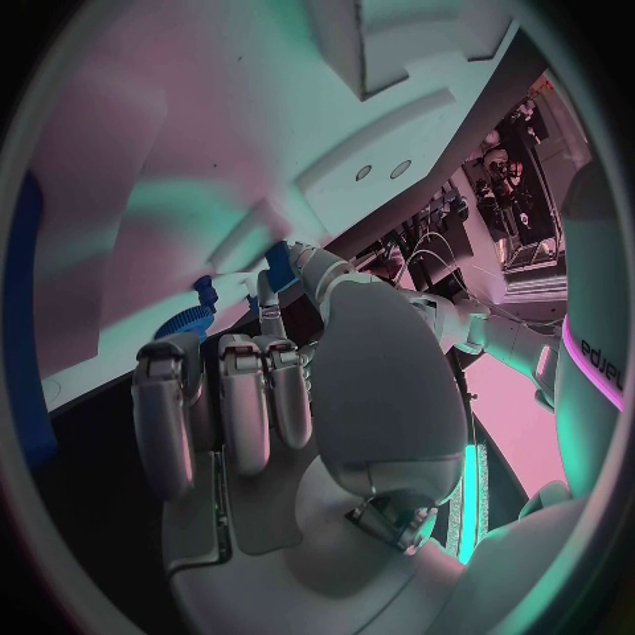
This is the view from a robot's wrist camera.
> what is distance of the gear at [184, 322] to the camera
That's 13.1 cm.
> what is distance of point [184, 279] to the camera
That's 9.8 cm.
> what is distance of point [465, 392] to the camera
That's 49.2 cm.
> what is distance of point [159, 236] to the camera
That's 5.7 cm.
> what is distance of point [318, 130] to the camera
That's 6.4 cm.
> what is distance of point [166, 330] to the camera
That's 12.4 cm.
